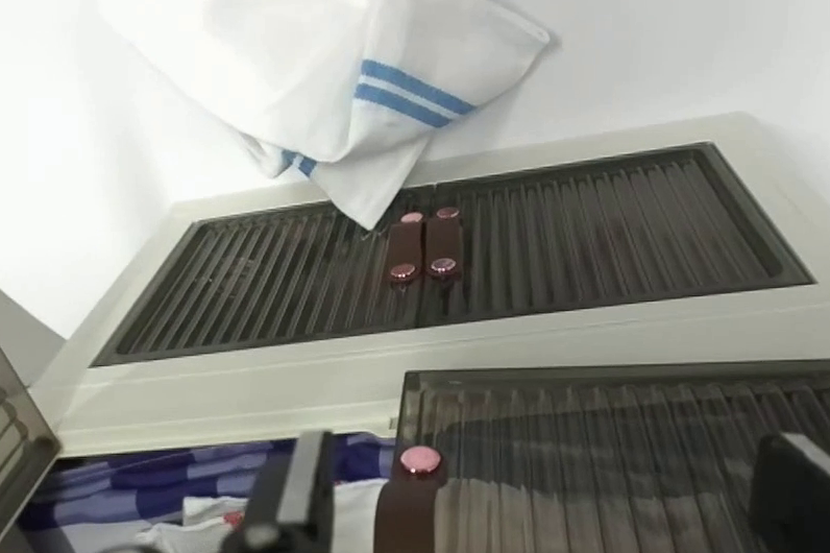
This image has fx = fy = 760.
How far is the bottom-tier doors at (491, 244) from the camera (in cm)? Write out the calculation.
True size: about 39.1 cm
Edges: (150, 284), (762, 213)
Size in pixels = sqrt((762 - 150)^2 + (284 - 213)^2) = 616 px
Distance = focal length * true size / size in pixels = 760 * 39.1 / 616 = 48.2 cm
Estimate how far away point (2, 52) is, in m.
0.606
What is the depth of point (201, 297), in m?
0.505
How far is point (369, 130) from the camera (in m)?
0.501
